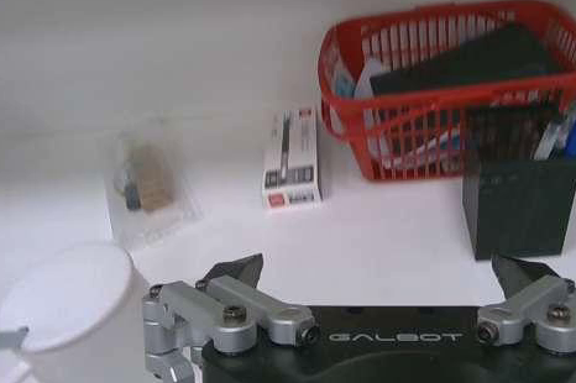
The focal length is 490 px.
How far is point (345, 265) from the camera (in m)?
0.424
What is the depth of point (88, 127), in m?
0.652
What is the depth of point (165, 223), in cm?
47.9
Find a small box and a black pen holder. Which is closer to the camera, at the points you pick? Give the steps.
Small box: at (291, 155), depth ≈ 51.7 cm
Black pen holder: at (523, 198), depth ≈ 36.1 cm
Depths: 36.1 < 51.7
Answer: black pen holder
